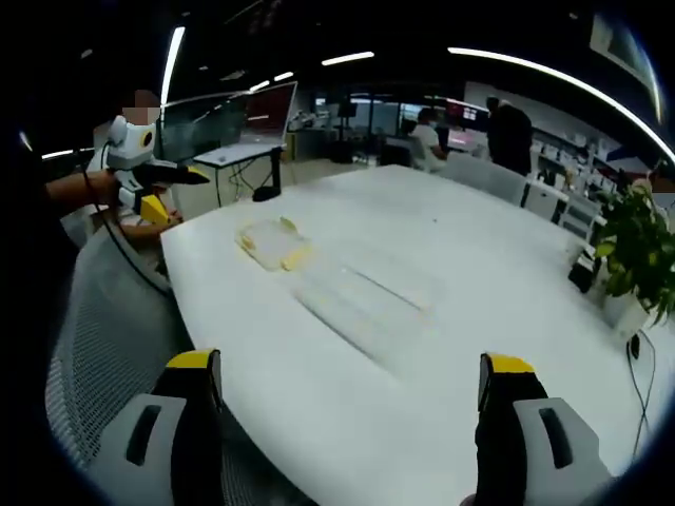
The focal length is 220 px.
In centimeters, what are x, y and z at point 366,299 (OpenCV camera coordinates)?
(3.0, 6.4, 31.8)

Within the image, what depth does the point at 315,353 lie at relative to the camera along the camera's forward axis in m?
0.241

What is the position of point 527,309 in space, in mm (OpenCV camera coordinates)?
(323, 95, 291)

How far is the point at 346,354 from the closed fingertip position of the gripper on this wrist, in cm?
12.9

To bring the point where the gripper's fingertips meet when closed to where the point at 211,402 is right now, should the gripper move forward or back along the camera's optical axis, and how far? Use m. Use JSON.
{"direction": "back", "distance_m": 0.068}

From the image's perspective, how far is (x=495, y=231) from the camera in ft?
1.765

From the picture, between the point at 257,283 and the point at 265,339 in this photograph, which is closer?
the point at 265,339

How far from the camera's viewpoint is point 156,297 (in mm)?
249

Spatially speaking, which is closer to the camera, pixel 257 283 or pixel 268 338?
pixel 268 338

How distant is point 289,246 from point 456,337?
1.093 ft

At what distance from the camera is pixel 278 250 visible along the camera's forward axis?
0.414 metres

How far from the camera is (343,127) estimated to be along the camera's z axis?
451.4cm

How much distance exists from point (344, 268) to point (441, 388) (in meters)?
0.244

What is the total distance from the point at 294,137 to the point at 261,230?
187.88 inches

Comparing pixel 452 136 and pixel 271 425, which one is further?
pixel 452 136

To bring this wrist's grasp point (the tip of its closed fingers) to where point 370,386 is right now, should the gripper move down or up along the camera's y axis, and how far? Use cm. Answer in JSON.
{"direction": "down", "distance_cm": 8.4}

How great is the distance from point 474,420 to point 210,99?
6090 millimetres

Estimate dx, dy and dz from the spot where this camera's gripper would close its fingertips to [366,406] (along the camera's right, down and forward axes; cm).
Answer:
(0.9, 9.7, 6.1)

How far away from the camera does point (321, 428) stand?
0.167m

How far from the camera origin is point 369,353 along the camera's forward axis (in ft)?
0.799

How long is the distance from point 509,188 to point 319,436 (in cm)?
118.8

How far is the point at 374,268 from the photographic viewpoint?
14.91 inches

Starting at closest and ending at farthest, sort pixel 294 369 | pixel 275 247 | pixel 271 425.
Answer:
pixel 271 425 → pixel 294 369 → pixel 275 247

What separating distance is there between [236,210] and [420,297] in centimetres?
53.4

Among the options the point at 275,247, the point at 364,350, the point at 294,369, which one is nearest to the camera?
the point at 294,369

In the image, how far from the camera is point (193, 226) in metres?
0.501

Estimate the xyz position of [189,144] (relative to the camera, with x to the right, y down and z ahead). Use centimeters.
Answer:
(-347.4, -246.3, 358.8)
